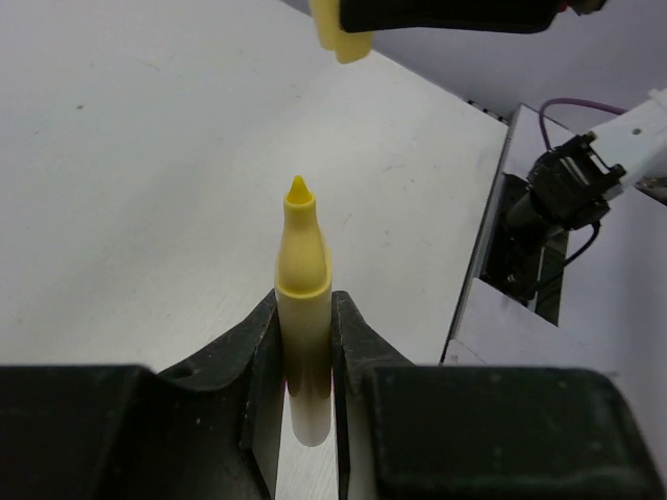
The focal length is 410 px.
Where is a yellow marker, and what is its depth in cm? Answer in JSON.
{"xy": [304, 259], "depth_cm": 9.7}
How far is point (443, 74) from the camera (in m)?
0.71
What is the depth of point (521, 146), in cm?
64.2
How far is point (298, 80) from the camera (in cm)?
58.3
